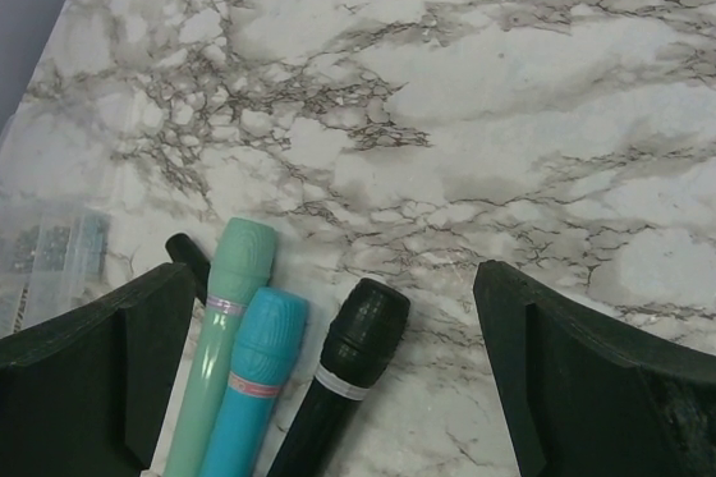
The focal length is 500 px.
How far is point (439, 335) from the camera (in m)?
0.328
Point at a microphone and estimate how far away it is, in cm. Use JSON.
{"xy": [269, 336], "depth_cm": 33.6}
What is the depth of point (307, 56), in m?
0.439
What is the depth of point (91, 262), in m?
0.469
